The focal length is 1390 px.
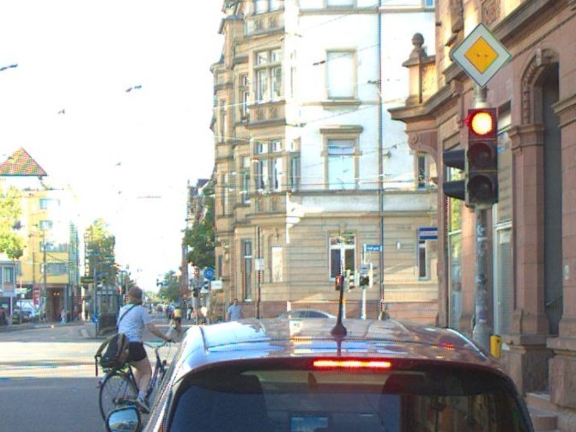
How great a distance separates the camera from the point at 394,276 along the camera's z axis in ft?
205

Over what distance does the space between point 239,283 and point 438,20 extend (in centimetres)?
4591

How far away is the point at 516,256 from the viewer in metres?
18.0

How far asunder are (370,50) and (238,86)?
9.42 metres

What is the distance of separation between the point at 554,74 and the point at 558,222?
5.74 ft

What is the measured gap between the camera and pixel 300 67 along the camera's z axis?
208ft

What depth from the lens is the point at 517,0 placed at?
18.0 m

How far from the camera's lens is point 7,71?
2512cm

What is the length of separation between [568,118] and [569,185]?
721mm

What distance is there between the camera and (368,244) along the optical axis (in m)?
62.9

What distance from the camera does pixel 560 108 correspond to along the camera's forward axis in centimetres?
1575

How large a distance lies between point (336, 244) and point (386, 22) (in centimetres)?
1131

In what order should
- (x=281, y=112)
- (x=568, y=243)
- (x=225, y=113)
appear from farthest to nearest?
(x=225, y=113)
(x=281, y=112)
(x=568, y=243)

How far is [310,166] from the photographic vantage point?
63.2 m

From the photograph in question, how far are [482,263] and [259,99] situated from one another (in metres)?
44.8

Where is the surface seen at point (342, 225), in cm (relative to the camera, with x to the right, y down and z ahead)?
(249, 44, 6295)

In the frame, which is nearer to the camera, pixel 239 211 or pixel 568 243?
pixel 568 243

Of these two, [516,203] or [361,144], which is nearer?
[516,203]

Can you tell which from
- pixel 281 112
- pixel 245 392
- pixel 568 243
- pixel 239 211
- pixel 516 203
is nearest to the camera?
pixel 245 392

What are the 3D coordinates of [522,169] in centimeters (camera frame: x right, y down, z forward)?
(299, -56, 1778)

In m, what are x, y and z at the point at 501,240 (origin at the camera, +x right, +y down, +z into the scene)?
(3.07, 0.33, 19.98)

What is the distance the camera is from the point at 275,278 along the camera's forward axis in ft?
208

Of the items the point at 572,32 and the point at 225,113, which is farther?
the point at 225,113
